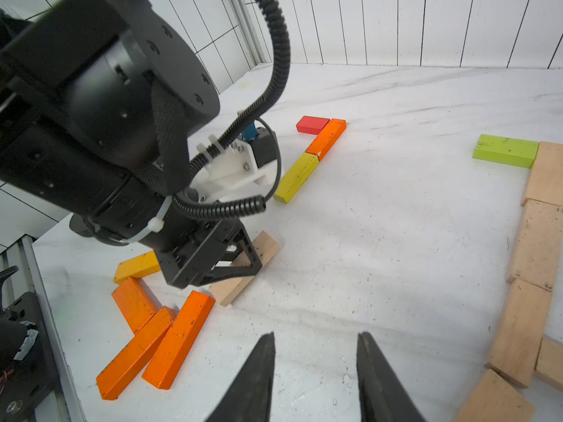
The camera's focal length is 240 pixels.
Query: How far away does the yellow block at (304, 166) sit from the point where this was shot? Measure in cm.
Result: The yellow block at (304, 166) lies at roughly 36.8 centimetres from the camera.
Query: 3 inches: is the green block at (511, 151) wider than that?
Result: no
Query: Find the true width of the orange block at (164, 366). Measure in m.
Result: The orange block at (164, 366) measures 0.031 metres across.
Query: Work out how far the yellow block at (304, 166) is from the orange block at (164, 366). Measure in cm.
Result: Measured in 3D, the distance from the yellow block at (304, 166) to the orange block at (164, 366) is 28.3 centimetres.
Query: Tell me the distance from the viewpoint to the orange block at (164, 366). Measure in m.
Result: The camera sees the orange block at (164, 366) at a depth of 0.241 metres.
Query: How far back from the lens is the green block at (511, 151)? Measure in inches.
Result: The depth of the green block at (511, 151) is 11.2 inches.
